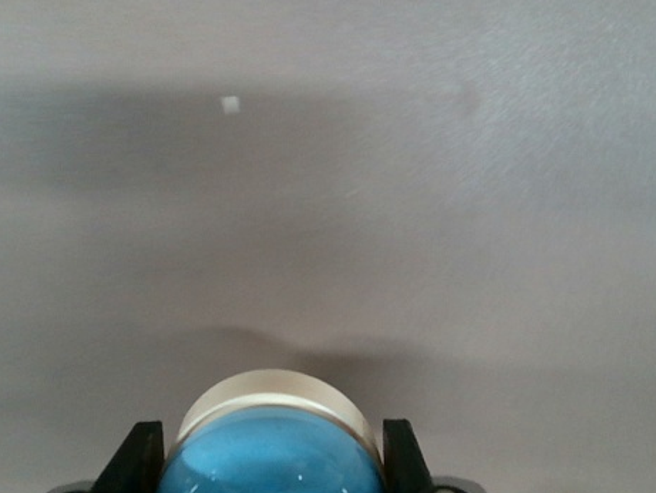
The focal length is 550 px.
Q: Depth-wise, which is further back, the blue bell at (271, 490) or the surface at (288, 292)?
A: The surface at (288, 292)
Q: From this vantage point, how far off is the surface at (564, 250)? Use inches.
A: 6.9 inches
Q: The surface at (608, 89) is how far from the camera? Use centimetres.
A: 16.4 centimetres
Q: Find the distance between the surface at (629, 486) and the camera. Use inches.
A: 7.6 inches
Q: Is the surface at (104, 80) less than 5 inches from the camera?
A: No
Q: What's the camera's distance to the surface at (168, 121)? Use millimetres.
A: 166 millimetres
